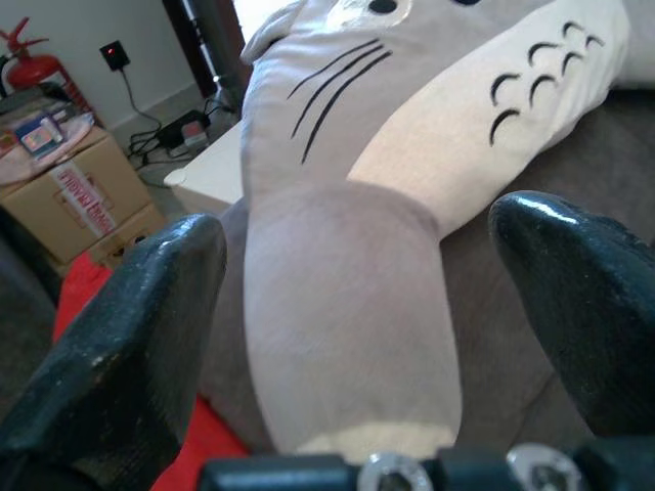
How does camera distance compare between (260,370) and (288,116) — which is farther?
(288,116)

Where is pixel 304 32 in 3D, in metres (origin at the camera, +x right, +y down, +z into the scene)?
(-0.016, -0.159, 0.315)

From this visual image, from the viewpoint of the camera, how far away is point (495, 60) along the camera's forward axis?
279 millimetres

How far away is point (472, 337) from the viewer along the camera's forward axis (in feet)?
0.912

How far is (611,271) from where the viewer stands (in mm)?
64

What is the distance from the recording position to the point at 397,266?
21.1 cm

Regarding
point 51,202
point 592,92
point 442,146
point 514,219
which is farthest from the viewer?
point 51,202

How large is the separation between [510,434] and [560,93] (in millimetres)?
248

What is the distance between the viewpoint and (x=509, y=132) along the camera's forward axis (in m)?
0.269

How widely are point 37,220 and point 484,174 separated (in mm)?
883

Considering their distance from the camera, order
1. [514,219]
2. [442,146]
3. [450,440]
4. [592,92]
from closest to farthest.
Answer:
[514,219]
[450,440]
[442,146]
[592,92]

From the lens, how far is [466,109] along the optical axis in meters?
0.261

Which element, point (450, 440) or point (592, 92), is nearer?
point (450, 440)

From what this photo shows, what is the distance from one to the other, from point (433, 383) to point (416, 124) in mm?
150

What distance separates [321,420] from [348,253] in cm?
8.1

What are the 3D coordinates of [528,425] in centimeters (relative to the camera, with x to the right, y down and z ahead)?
(15.5, 14.1, 31.7)

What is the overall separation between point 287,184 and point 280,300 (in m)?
0.077

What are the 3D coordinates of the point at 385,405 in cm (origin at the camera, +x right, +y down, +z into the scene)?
(2.5, 6.8, 17.2)

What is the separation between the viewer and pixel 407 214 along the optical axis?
0.234m

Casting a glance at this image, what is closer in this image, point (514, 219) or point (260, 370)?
point (514, 219)

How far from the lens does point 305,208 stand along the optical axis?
24.1cm

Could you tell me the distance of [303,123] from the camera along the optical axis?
10.45 inches

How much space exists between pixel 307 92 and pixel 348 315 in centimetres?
15.7
